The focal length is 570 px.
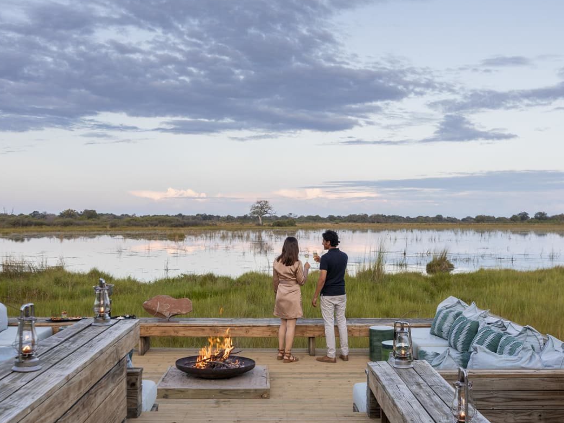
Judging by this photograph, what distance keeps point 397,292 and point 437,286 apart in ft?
7.44

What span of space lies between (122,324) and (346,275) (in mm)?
11458

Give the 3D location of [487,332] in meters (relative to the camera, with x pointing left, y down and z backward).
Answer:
(-2.12, 1.25, -5.93)

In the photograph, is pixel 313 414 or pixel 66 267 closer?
pixel 313 414

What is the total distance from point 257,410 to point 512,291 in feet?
32.0

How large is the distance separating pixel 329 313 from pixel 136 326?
3.61 m

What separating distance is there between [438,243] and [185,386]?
3126 cm

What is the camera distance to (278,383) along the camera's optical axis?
657 cm

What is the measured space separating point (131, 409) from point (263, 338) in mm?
4738

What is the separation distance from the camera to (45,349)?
3.24 metres

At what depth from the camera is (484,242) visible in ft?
127

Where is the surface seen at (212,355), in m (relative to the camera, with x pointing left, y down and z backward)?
(0.80, 1.67, -6.63)

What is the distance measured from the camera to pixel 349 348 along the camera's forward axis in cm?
856

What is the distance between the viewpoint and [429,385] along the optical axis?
3.55 metres

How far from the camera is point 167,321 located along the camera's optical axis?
8136 mm

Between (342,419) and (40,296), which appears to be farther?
(40,296)

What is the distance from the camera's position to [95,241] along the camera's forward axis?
122ft

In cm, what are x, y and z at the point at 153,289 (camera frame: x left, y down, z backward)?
(310, 187, -1375)

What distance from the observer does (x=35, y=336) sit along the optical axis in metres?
2.97

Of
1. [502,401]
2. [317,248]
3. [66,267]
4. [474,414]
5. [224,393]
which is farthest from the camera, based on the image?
[317,248]

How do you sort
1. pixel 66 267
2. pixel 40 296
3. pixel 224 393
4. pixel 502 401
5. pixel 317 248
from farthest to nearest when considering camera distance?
pixel 317 248 → pixel 66 267 → pixel 40 296 → pixel 224 393 → pixel 502 401

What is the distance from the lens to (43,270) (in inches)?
661

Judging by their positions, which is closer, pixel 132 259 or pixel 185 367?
pixel 185 367
